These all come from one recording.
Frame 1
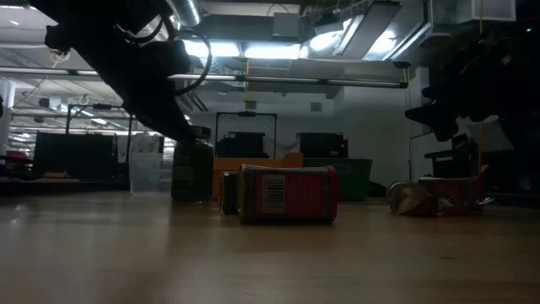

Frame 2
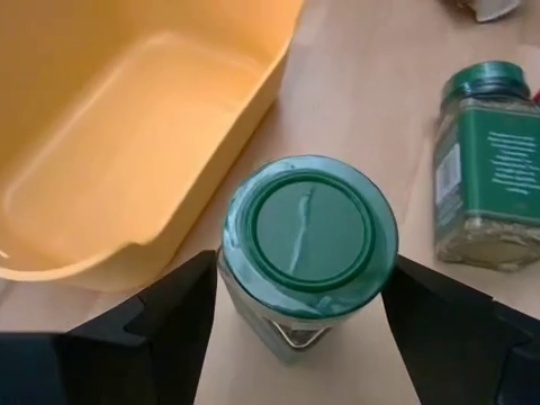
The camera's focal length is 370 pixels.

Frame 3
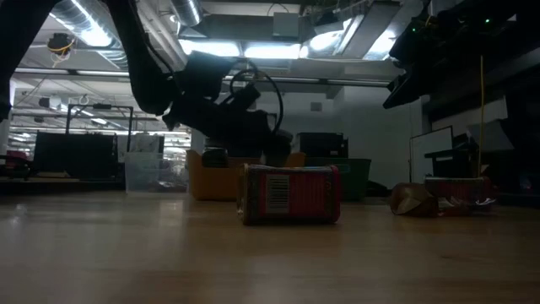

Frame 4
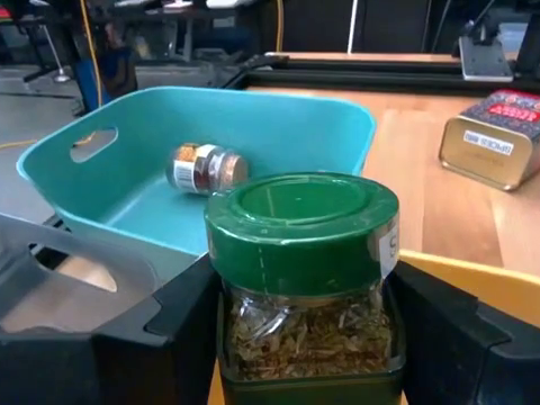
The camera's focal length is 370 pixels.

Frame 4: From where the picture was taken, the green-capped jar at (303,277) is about 2.8 inches away.
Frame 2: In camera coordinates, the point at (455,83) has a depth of 8.7 inches.
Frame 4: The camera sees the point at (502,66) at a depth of 18.1 inches.
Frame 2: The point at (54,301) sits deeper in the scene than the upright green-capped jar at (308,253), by 4.4 inches.
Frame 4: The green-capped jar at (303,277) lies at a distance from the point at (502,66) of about 20.2 inches.
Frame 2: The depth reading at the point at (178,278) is 3.3 inches.
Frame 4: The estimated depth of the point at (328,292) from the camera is 2.9 inches.
